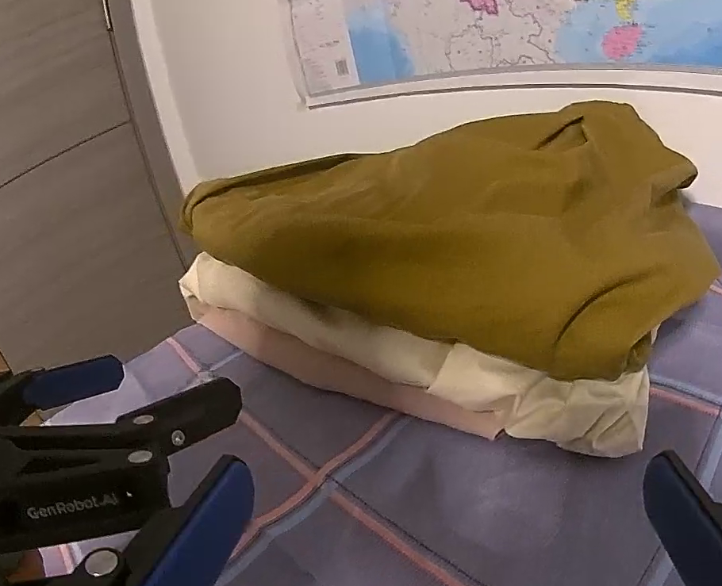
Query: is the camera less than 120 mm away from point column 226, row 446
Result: No
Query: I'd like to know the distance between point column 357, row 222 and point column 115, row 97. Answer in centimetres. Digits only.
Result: 125.7
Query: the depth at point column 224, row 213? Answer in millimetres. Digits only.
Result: 415
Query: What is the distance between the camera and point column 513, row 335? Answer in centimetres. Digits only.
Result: 19.8
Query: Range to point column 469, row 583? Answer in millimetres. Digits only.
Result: 175
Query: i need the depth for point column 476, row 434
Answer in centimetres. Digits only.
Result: 24.9
